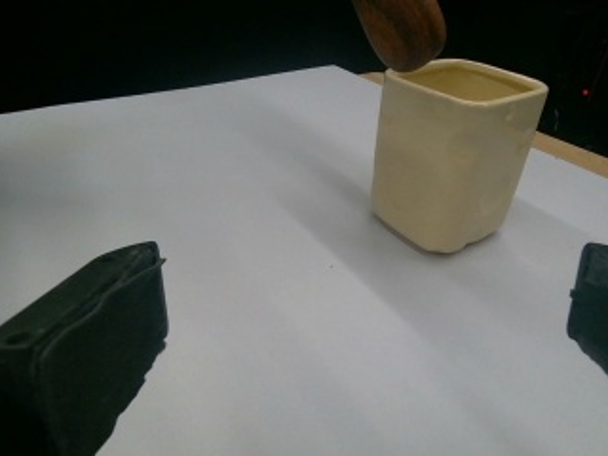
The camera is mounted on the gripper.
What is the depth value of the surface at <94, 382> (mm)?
66 millimeters
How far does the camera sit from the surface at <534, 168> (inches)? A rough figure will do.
15 inches
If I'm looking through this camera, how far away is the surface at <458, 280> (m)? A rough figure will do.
0.26 meters
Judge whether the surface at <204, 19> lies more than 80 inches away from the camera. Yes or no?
No
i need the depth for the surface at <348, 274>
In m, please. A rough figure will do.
0.27 meters
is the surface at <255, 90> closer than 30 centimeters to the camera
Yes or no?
No
